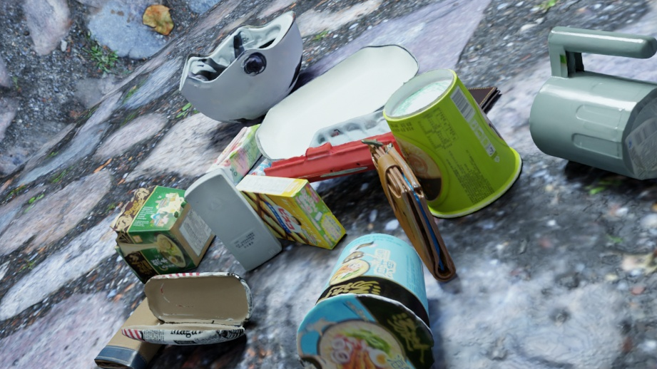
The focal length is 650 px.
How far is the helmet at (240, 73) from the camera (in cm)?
124.9
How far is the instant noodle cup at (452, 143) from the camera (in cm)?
66.9
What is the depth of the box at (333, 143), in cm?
81.1
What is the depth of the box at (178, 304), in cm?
74.8
